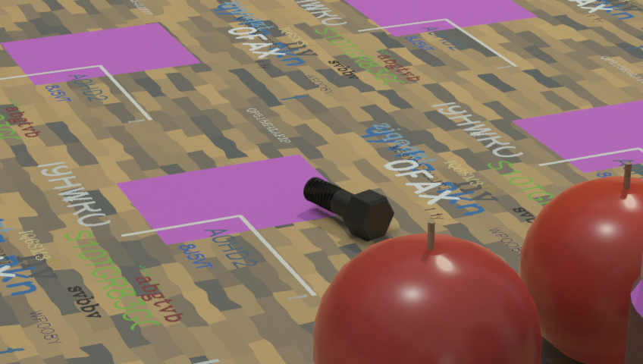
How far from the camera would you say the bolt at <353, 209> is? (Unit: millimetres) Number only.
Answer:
846
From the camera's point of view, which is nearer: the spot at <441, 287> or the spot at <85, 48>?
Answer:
spot at <441, 287>
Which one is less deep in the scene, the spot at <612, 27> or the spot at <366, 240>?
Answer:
spot at <366, 240>
